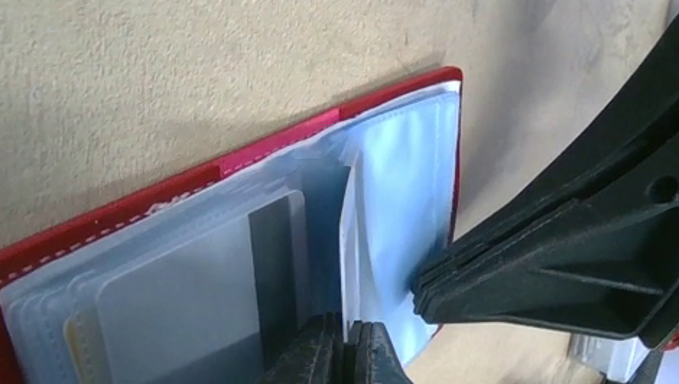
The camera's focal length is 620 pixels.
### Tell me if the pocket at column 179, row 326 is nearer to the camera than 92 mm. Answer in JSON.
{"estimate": false}

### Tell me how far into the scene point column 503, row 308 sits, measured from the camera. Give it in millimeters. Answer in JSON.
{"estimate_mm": 203}

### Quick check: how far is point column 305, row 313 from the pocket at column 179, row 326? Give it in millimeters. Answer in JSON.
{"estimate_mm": 40}

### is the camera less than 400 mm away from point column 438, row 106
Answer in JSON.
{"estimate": true}

